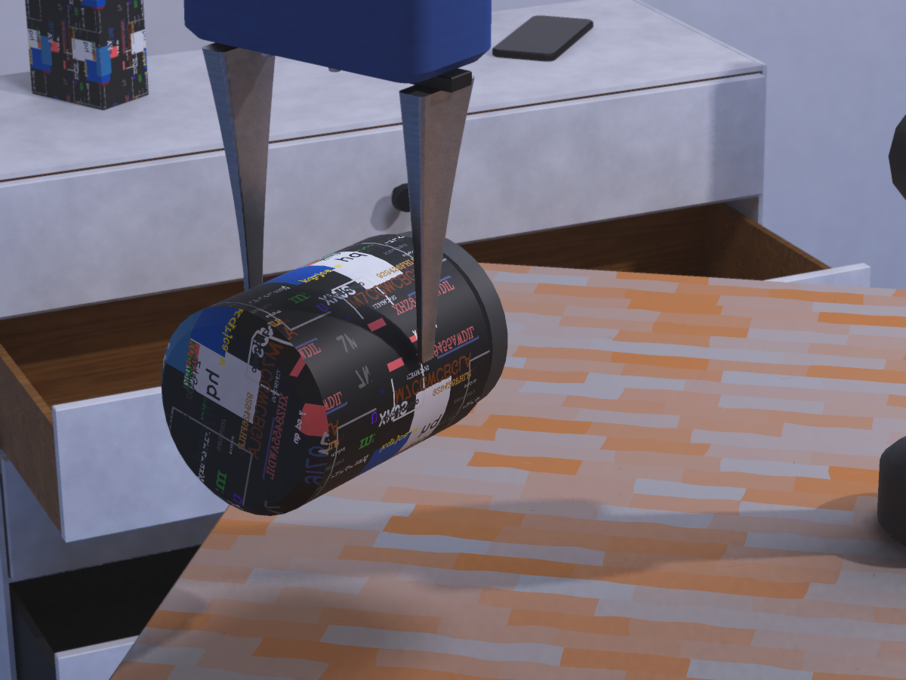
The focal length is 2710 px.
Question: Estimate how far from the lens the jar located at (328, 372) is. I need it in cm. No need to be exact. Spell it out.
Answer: One hundred five centimetres

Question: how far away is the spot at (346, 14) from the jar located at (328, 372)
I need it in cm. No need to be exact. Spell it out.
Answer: Fourteen centimetres

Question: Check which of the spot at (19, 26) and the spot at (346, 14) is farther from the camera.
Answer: The spot at (19, 26)

